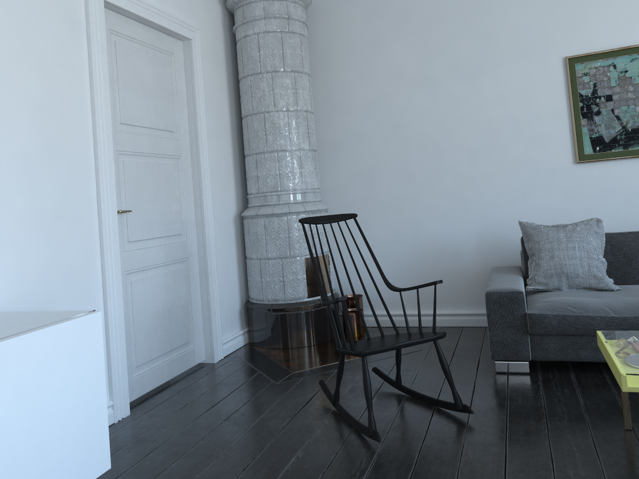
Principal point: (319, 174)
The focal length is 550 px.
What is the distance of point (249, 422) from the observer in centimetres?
279

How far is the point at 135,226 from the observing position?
3.36 meters

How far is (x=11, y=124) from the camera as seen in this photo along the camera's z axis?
2527mm

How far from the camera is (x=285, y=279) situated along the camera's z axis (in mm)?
4188

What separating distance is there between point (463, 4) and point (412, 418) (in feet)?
10.5

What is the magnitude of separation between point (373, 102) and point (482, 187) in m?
1.14

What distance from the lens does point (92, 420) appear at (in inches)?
81.9

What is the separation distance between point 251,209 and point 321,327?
3.49ft

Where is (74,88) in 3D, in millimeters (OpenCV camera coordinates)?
(-1302, -453, 2920)

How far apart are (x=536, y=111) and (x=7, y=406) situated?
152 inches

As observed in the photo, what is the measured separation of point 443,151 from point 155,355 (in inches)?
104

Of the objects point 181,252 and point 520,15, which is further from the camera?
point 520,15

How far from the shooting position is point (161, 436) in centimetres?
271

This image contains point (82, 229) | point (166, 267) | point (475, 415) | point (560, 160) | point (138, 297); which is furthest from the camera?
point (560, 160)

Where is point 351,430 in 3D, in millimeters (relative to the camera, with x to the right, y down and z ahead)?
(149, 1216, 2603)

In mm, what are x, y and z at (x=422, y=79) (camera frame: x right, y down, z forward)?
(853, -781, 4539)

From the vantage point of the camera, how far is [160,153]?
3668 millimetres

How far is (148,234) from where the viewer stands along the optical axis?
3.48m

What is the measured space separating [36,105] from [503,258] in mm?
3406

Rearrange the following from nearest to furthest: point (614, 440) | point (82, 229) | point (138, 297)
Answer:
point (614, 440), point (82, 229), point (138, 297)

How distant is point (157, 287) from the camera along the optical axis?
11.5ft

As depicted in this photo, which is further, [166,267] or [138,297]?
[166,267]

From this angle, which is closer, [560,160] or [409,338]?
[409,338]
